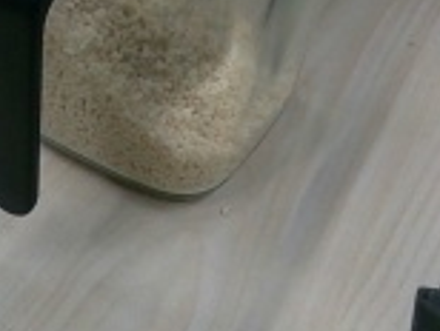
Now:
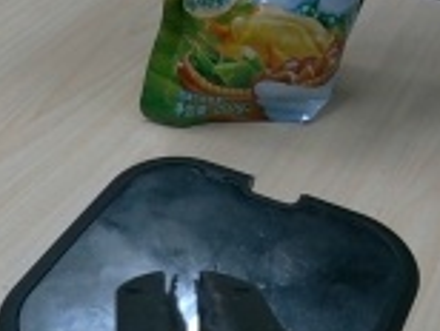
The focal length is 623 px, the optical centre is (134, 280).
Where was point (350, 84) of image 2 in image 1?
out of view
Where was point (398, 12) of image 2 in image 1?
out of view
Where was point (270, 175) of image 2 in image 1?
out of view
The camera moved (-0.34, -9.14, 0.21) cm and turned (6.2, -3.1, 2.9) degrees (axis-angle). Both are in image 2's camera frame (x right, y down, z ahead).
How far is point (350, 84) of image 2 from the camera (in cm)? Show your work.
Match in image 1: out of view, so can't triangulate
Estimated depth ~ 32.8 cm
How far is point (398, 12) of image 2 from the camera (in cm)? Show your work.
Match in image 1: out of view, so can't triangulate
Estimated depth ~ 37.7 cm
